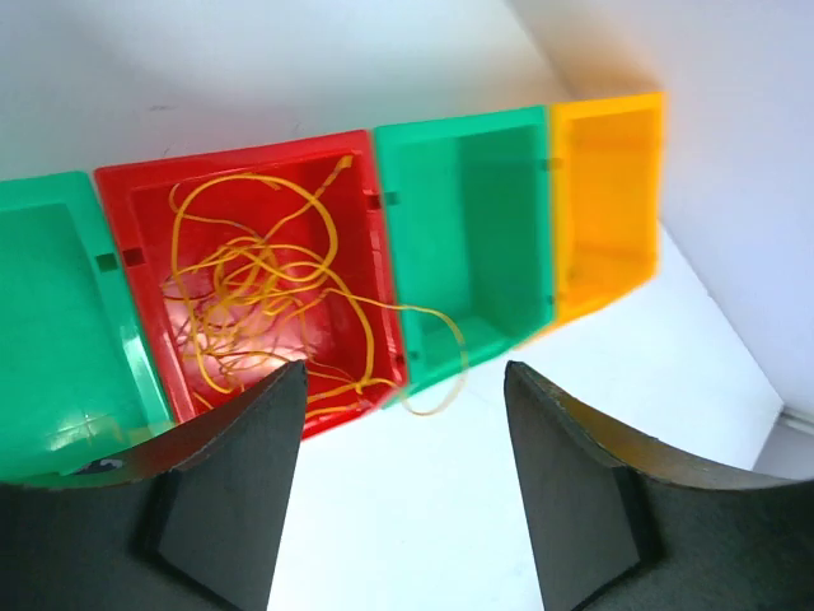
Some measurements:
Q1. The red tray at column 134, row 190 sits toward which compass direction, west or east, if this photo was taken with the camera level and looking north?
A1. west

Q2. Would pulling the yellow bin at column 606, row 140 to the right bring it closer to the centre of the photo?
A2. no

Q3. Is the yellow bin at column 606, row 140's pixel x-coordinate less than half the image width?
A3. no

